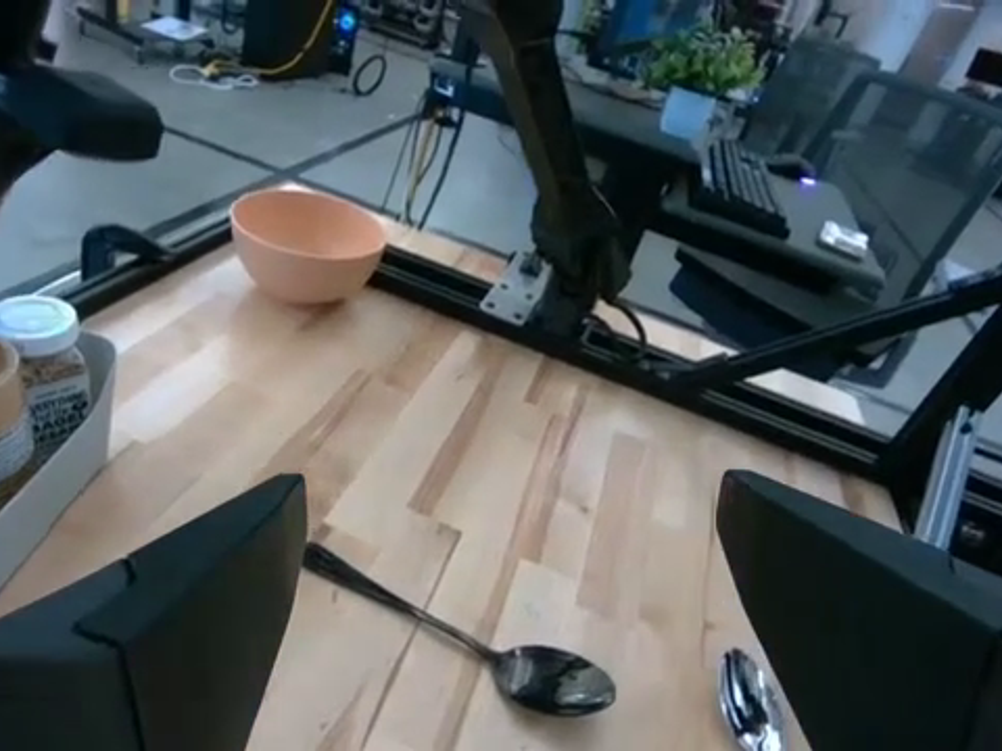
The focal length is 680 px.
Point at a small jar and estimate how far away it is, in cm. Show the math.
Location: (34, 320)
Endpoints: (21, 297), (75, 428)
Size in the image = √((75 - 21)² + (428 - 297)²) = 142 px
True size ≈ 8.1 cm
Distance = focal length · true size / size in the image = 680 · 8.1 / 142 = 38.8 cm
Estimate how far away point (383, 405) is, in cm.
57.0
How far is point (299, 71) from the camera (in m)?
4.747
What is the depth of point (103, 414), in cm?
40.8
